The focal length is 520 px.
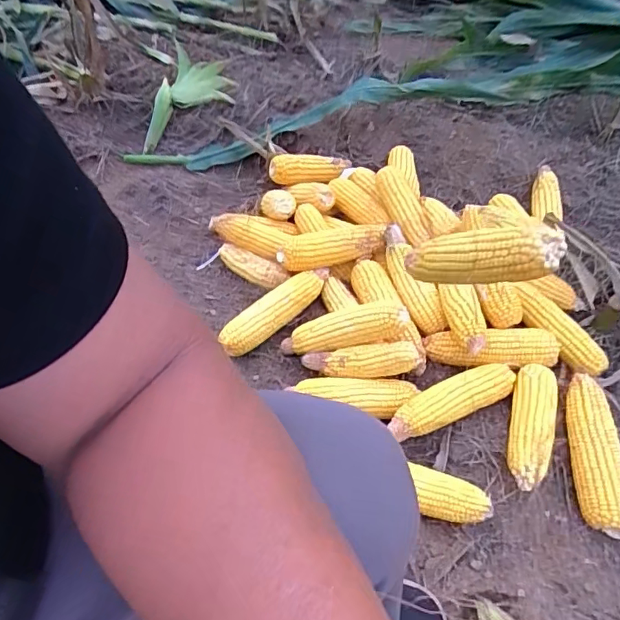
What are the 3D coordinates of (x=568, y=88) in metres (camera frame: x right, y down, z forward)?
(0.660, -0.566, 1.323)

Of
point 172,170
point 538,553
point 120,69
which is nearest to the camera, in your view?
point 538,553

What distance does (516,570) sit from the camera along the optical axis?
24.66 inches

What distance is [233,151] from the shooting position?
1226mm

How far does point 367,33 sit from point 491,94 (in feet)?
1.651

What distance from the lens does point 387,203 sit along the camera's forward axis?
3.179ft

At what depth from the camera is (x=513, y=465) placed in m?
0.681

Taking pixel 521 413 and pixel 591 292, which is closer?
pixel 521 413

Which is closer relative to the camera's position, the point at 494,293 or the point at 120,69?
the point at 494,293

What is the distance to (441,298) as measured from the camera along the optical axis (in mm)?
831

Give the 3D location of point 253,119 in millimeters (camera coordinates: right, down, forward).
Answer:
(-139, -469, 1275)

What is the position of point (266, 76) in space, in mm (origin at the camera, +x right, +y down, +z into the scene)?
(-119, -634, 1408)

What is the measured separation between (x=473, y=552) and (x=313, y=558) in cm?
54.0

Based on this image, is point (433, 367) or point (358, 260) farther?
point (358, 260)

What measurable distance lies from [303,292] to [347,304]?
0.298 feet

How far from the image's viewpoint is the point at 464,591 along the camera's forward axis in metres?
0.612

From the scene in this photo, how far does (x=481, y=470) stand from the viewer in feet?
2.289

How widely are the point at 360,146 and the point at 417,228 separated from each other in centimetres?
36.7

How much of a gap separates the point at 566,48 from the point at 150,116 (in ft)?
3.649

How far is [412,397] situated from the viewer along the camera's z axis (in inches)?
29.20

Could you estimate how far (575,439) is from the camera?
69.5 centimetres

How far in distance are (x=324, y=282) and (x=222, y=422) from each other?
0.677m

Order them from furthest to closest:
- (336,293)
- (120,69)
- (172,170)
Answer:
(120,69) → (172,170) → (336,293)
